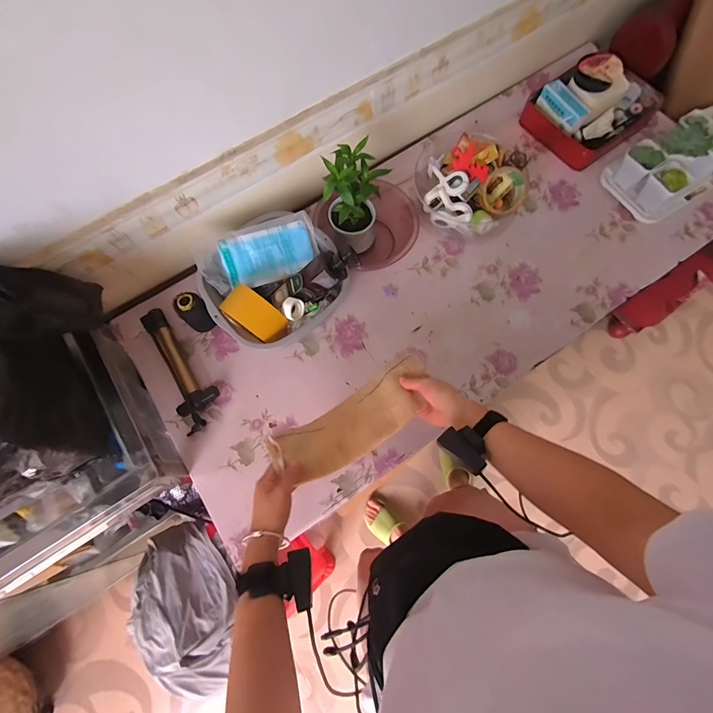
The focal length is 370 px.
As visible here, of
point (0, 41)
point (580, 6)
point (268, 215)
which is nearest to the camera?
point (0, 41)

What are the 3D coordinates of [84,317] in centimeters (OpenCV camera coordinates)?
(-49.0, -7.0, 66.3)

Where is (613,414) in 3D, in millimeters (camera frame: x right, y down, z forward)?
(982, 221, 1405)

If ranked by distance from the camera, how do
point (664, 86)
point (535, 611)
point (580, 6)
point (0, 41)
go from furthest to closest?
point (664, 86), point (580, 6), point (0, 41), point (535, 611)

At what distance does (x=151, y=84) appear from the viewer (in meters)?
0.61

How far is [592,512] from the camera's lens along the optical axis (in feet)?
1.31

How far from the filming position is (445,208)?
808 millimetres

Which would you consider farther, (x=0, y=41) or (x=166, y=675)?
(x=166, y=675)

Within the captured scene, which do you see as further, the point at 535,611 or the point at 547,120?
the point at 547,120

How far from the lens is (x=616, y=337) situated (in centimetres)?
149.4

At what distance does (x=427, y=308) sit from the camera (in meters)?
0.79

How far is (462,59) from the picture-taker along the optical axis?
2.545 ft

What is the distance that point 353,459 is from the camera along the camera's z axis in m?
0.59

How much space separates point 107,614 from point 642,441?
6.562 feet

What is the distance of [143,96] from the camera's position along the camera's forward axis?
2.006 ft

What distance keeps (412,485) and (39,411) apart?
1128 mm

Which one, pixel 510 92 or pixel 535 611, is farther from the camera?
pixel 510 92

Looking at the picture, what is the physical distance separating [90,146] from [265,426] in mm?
555

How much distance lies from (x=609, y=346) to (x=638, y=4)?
105.8cm

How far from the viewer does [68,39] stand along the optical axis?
531mm

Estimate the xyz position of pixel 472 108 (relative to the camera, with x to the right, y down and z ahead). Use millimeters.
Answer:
(282, -600, 891)

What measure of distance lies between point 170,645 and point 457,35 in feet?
4.59

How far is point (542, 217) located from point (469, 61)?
1.210ft
